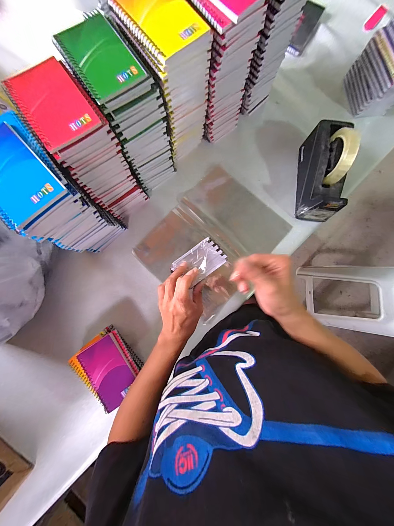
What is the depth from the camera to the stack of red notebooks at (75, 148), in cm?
36.0
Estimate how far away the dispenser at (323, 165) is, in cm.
42.0
